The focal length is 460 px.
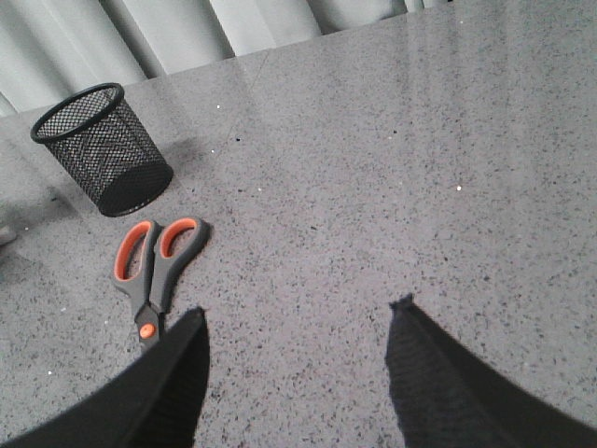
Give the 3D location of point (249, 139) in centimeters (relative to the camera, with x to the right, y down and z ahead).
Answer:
(-5.5, -7.8, 47.3)

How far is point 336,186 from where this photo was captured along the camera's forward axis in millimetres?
367

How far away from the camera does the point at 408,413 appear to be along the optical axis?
0.330ft

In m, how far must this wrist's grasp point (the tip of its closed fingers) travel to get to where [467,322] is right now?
0.158

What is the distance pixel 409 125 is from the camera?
1.292 ft

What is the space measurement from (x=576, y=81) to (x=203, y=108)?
1.294 ft

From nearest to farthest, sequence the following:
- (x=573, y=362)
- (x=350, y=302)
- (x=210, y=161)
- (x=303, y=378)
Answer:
(x=573, y=362) < (x=303, y=378) < (x=350, y=302) < (x=210, y=161)

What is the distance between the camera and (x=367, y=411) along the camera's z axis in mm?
230

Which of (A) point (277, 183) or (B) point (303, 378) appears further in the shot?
(A) point (277, 183)

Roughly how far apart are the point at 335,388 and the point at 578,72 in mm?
316

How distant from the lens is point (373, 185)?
1.159 feet

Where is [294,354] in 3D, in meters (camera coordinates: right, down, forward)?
(-0.005, 0.082, 0.267)

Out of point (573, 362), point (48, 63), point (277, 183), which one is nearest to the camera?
point (573, 362)

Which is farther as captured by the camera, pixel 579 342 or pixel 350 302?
pixel 350 302

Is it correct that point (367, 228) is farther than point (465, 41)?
No

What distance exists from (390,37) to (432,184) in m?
0.272

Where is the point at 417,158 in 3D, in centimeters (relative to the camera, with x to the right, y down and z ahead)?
(9.0, -4.4, 35.9)

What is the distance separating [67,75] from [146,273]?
567 mm

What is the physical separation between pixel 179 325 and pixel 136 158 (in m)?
0.366

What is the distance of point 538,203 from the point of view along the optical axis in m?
0.287

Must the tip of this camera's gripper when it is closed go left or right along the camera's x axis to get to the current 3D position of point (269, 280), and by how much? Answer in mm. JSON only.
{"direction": "left", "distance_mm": 24}

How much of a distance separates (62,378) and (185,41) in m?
0.503

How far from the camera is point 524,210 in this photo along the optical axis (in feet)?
0.942

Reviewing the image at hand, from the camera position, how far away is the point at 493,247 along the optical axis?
0.274 metres

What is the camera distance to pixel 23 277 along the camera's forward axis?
425 mm

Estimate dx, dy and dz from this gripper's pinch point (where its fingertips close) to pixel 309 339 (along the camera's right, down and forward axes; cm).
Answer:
(0.4, 4.2, 15.4)

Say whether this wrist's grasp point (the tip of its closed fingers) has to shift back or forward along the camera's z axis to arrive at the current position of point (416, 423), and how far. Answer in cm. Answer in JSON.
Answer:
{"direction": "back", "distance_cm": 2.3}
